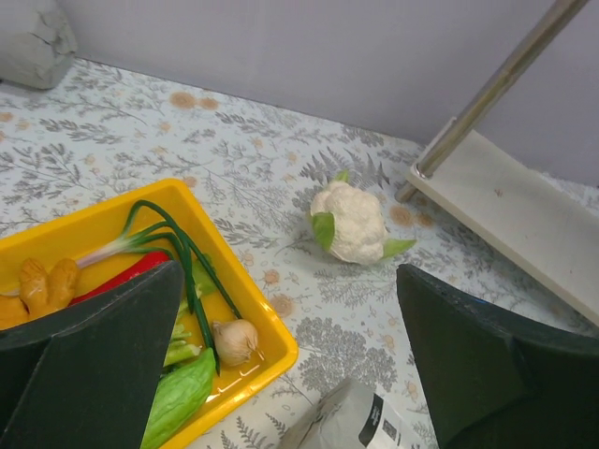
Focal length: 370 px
(1) please estimate depth for the surface at column 259, row 330
I need it in cm.
Solution: It's about 38.0 centimetres away.
(2) What is the distance between the camera and the surface at column 19, row 158? I need it in cm.
Solution: About 44.9 centimetres.
(3) Is the surface at column 136, row 134 further back in the scene than the surface at column 272, row 431?
Solution: yes
(4) Depth estimate for the surface at column 91, row 33, please. I need it in cm.
Solution: Around 54.9 centimetres.
(5) Which is the far one, the surface at column 460, row 179 or the surface at column 89, row 242?
Solution: The surface at column 460, row 179 is more distant.
(6) what is distance between the surface at column 259, row 330 and the surface at column 91, row 33
I need it in cm.
Solution: Best guess: 51.2 centimetres.
